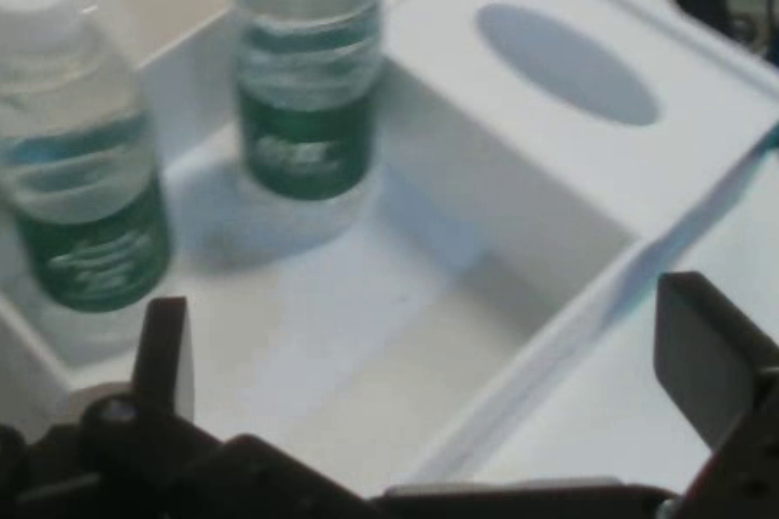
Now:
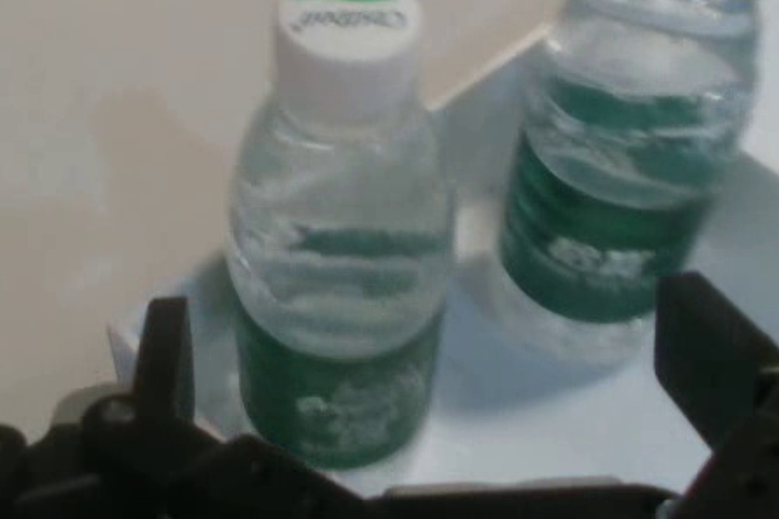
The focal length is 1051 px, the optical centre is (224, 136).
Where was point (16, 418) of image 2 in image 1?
out of view
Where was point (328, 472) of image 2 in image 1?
[93, 319]
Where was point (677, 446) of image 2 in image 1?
[373, 295]
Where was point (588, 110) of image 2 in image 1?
[269, 46]
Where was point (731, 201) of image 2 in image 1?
[411, 107]
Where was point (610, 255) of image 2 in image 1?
[301, 147]
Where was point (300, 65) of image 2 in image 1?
[1, 14]
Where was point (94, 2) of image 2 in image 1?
out of view
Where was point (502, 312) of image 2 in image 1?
[251, 201]
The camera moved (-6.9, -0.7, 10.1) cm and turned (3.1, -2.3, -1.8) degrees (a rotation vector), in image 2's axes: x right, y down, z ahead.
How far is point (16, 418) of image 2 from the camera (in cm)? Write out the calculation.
In image 1: out of view, so can't triangulate
Estimated depth ≈ 37.1 cm
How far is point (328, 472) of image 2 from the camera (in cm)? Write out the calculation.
In image 1: (93, 319)
Lens distortion: small
With the camera's turn undone = (93, 319) rotated by (-3.1, 2.3, 1.8) degrees = (128, 374)
Shift in x = 128 - 328 = -200 px
Pixels from centre = 128 - 224 = -96 px
Depth = (focal length · move right - pixels from centre · move ahead) / shift = (1051 · (-6.9) - (-96) · 10.1) / (-200) = (-7251.9 - (-969.6)) / (-200) = -6282.3 / (-200) = 31.4 cm
